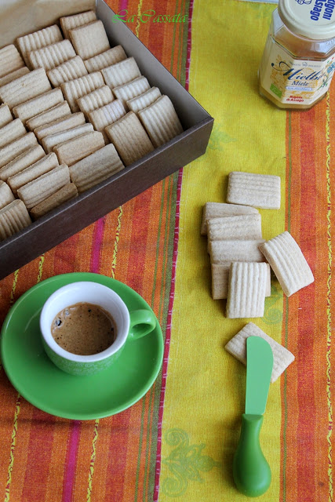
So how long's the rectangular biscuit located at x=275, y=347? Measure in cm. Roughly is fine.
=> 6
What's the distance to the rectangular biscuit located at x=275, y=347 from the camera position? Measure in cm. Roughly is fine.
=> 81
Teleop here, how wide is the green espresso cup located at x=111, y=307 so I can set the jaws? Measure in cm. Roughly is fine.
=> 7
